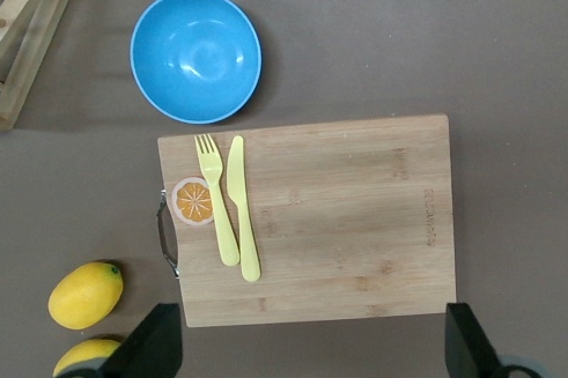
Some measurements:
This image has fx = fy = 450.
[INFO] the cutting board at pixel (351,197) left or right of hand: Right
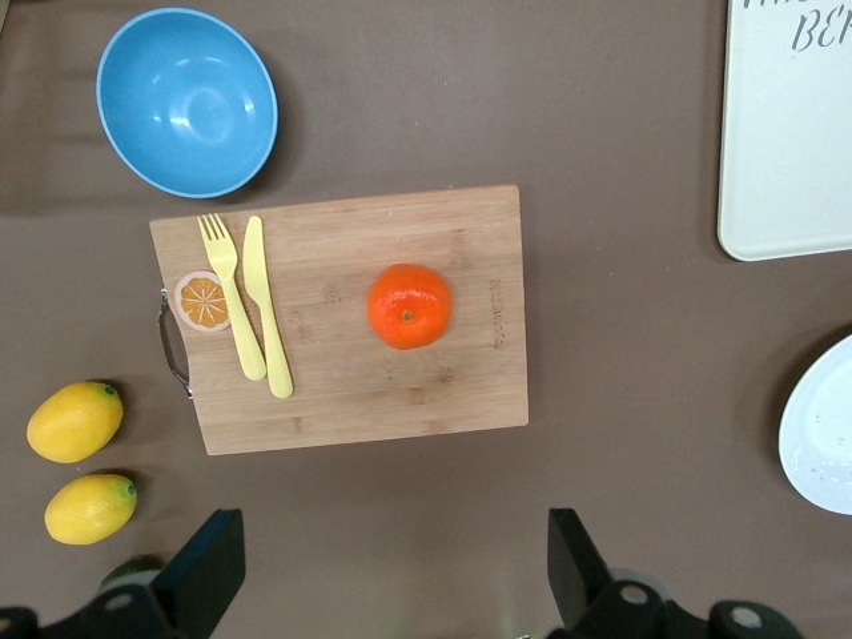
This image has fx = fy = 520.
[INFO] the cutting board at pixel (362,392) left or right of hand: Left
